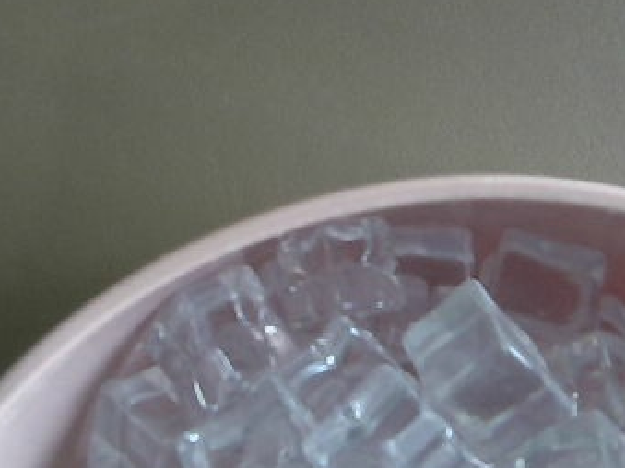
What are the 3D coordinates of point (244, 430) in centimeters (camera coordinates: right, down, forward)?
(-1.4, 3.9, 17.3)

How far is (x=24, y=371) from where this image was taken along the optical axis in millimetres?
129

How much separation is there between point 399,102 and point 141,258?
0.080m

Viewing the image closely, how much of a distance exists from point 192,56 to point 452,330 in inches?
3.92

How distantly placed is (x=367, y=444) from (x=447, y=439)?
0.015 metres

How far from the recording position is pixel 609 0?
21.6 centimetres

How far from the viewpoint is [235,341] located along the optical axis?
6.89 inches

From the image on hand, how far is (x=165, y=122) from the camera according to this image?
221 millimetres

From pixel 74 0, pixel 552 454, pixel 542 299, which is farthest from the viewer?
pixel 74 0

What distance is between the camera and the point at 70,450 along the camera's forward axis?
189 mm

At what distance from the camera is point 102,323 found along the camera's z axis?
0.129 m

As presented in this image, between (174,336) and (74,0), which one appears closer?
(174,336)

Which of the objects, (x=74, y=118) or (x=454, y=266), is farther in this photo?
(x=74, y=118)

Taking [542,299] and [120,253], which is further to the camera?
[120,253]

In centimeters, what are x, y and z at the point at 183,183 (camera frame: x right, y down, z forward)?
(-3.4, -1.3, 22.4)

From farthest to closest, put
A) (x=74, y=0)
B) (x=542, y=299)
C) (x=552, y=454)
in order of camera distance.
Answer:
(x=74, y=0) > (x=542, y=299) > (x=552, y=454)

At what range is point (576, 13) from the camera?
217 mm

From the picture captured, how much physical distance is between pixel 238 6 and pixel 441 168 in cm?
6.8

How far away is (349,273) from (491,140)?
69 millimetres

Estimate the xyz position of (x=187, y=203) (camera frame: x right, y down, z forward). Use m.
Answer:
(-0.033, -0.008, 0.225)

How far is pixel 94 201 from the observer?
22.4 cm

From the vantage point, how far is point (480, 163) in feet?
0.734

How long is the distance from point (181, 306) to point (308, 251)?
0.092 ft
